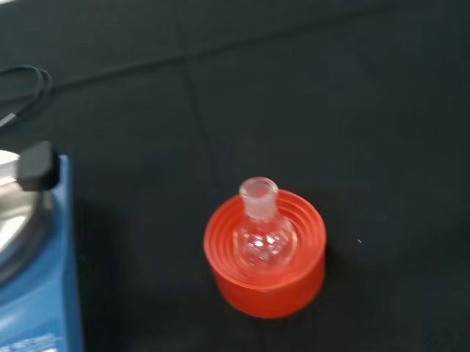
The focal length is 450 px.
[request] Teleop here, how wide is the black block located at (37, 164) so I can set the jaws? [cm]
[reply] About 3.2 centimetres, judging by the image.
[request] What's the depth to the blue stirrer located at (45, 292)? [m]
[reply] About 0.336 metres from the camera.
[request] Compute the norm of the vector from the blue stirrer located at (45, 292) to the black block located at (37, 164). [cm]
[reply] 9.7 centimetres
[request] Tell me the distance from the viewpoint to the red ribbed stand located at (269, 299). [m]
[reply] 0.336 metres, roughly.
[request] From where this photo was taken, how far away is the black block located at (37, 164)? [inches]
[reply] Roughly 13.6 inches from the viewpoint.
